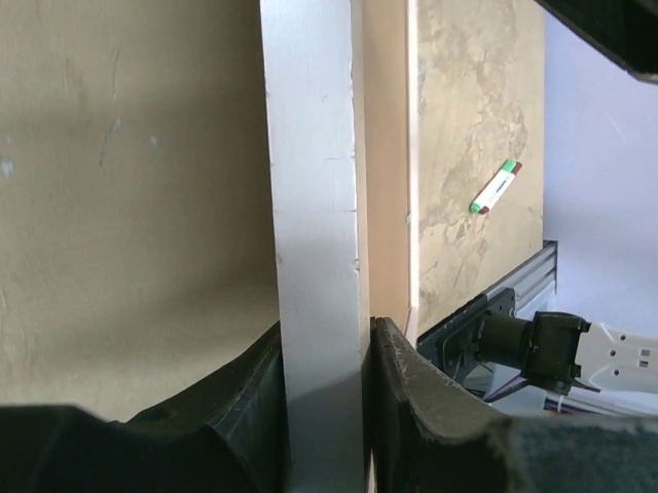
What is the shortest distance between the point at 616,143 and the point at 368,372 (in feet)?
2.313

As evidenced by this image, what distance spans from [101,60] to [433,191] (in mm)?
331

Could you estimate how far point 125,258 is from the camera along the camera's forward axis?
25.6 cm

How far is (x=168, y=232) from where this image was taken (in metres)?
0.272

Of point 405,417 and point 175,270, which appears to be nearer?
point 405,417

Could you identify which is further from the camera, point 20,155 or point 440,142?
point 440,142

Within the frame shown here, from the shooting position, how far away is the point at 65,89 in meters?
0.227

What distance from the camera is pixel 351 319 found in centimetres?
10.7

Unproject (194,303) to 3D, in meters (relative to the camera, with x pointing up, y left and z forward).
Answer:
(-0.036, 0.085, 0.288)

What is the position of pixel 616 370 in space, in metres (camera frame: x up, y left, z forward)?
(-0.121, -0.281, 0.408)

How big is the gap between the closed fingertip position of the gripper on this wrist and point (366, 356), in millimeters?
36

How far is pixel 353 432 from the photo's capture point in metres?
0.110

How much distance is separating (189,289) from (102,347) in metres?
0.058

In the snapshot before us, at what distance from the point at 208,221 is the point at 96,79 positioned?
0.321 ft

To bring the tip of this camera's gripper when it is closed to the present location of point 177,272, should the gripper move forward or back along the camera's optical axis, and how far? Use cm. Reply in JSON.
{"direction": "forward", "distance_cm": 13.0}

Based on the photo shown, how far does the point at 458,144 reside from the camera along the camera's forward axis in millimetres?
498

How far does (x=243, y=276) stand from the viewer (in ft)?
1.023

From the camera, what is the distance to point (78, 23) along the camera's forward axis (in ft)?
0.750

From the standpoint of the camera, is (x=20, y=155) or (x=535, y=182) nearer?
(x=20, y=155)

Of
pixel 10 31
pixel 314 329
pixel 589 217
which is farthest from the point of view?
pixel 589 217

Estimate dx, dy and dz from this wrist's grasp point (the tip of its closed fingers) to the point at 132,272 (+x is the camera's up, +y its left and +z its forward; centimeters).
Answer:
(1.1, 11.5, 11.1)

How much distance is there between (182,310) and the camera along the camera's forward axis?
283 mm

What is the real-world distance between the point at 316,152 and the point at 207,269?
0.208m

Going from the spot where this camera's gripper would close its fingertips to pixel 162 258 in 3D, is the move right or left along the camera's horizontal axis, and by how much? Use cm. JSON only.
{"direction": "left", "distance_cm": 10.1}

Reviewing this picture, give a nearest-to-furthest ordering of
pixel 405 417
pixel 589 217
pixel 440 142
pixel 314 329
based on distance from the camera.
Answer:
pixel 405 417 < pixel 314 329 < pixel 440 142 < pixel 589 217

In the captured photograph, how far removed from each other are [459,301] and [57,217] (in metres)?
0.435

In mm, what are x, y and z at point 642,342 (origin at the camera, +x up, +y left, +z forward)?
(-91, -298, 396)
